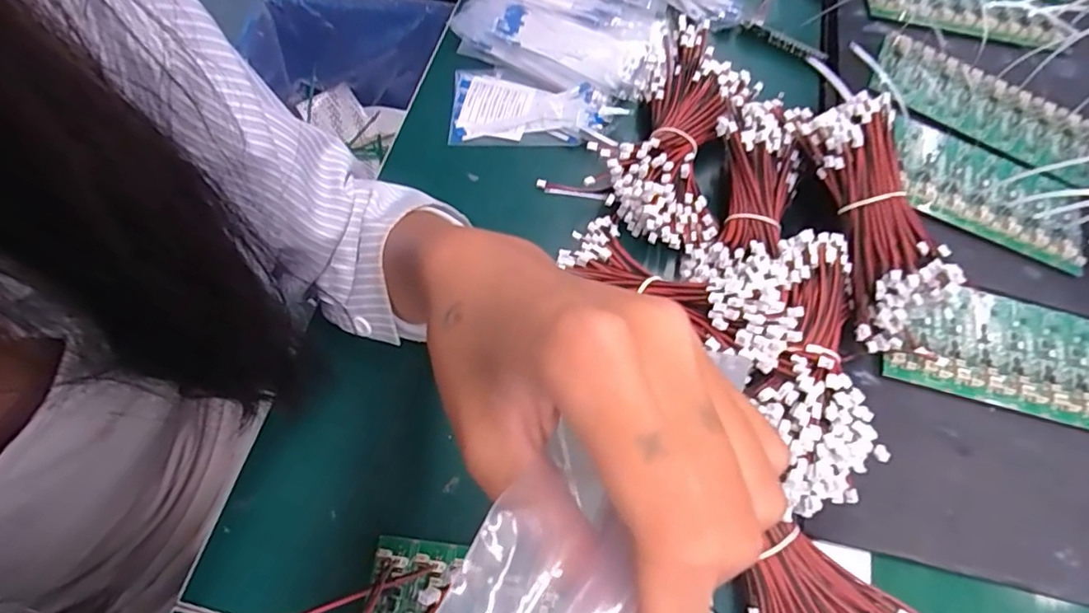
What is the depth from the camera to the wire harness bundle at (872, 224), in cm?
36.9
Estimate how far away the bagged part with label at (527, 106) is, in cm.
48.2
